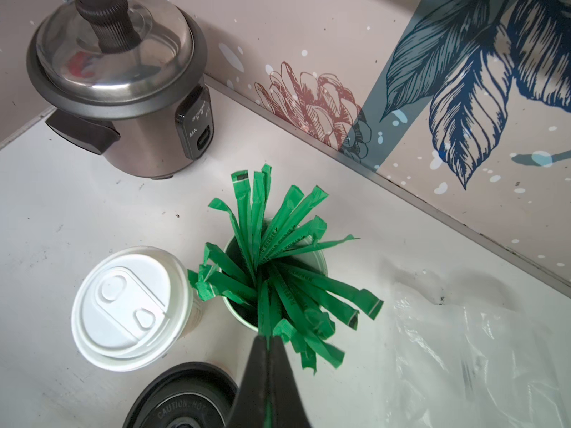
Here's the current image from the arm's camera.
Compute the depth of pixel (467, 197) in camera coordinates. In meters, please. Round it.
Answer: 0.47
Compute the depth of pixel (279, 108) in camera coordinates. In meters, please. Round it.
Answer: 0.52
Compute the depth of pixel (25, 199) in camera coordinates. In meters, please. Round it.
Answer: 0.36
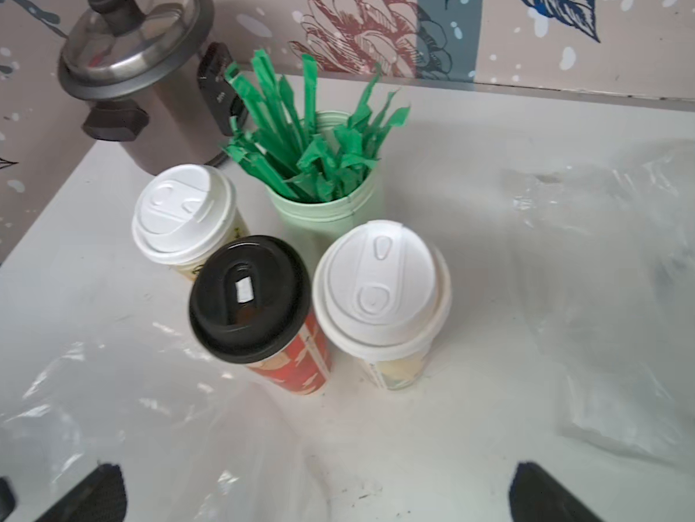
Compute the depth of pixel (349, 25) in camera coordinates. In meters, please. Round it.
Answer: 0.60
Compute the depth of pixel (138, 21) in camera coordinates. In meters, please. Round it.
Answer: 0.43
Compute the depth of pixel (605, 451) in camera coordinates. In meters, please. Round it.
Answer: 0.35
